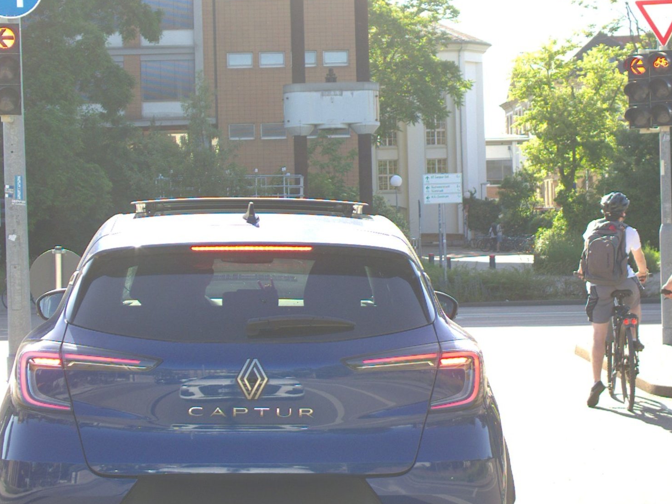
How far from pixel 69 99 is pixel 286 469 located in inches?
1967

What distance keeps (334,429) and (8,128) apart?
162ft

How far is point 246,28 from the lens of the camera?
3122 inches

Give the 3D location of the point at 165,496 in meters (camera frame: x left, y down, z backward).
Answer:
(0.53, 0.75, -4.85)

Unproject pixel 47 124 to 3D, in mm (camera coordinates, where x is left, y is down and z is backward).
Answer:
(9657, -4245, -52161)

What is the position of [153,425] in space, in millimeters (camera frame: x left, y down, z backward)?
(569, 538, -4865)

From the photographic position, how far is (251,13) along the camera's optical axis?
7931 cm

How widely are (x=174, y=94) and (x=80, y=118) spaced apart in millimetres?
26442

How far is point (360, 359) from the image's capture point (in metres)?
4.96

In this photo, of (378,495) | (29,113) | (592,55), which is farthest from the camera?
(592,55)

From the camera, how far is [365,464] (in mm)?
4881

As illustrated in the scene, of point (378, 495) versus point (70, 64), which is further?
point (70, 64)

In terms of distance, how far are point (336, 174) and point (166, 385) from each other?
59.0m

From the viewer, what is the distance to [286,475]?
16.0 ft

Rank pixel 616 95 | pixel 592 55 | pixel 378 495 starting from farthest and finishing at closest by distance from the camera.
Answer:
pixel 616 95 > pixel 592 55 > pixel 378 495

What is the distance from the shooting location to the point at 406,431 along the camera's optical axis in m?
4.92

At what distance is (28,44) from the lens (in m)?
54.0

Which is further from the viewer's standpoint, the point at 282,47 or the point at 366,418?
the point at 282,47

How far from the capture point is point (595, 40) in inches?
2736

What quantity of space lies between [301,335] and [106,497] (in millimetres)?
788

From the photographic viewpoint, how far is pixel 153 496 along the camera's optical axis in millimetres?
4892

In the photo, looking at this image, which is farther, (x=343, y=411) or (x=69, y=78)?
(x=69, y=78)

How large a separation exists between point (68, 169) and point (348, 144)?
17943mm
